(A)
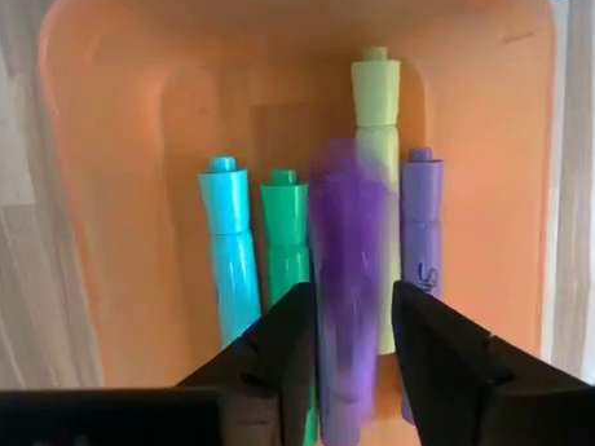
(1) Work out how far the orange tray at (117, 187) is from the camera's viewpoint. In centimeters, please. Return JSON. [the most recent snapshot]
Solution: {"result_cm": 17.2}
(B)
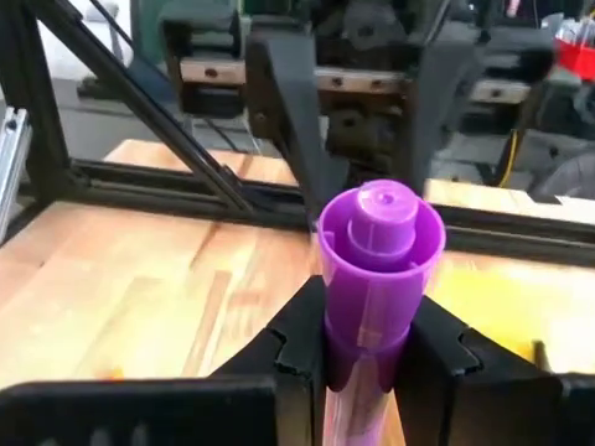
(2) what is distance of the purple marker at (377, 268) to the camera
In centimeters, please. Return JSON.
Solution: {"result_cm": 6.5}
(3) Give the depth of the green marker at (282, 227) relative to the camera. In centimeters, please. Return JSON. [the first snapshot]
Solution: {"result_cm": 16.3}
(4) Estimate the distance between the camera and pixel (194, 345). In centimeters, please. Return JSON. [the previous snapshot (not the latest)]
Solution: {"result_cm": 18.7}
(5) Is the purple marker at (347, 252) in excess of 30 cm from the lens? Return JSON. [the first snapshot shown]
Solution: {"result": false}
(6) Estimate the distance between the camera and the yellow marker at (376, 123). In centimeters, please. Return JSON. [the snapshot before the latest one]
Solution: {"result_cm": 15.7}
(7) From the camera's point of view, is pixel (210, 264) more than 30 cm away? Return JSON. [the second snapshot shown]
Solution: {"result": true}
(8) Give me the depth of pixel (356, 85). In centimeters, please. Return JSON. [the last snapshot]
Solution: {"result_cm": 19.4}
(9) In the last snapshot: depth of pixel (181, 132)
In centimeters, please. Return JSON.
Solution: {"result_cm": 42.6}
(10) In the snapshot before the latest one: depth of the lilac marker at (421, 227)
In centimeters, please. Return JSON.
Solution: {"result_cm": 16.4}
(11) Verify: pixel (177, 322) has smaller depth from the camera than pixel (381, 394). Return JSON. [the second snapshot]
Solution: {"result": false}
